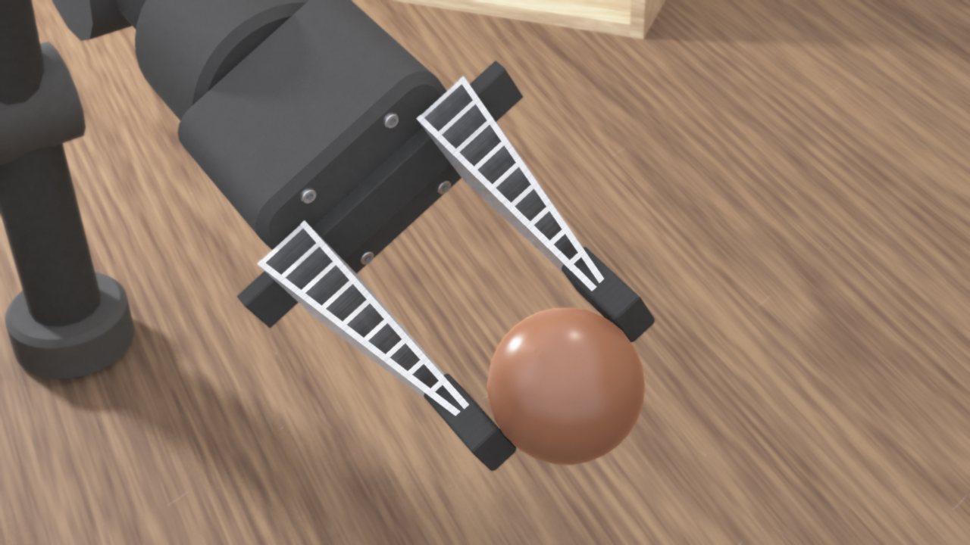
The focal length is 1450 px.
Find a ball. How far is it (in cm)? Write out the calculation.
Pixel: (566, 386)
Opposite edges: (487, 386), (644, 386)
Apparent span = 644 - 487 = 157 px
Real span ≈ 4.2 cm
Depth = focal length · real span / apparent span = 1450 · 4.2 / 157 = 38.8 cm
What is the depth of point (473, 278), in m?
1.03
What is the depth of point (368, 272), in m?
1.04
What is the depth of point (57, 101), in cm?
85.3
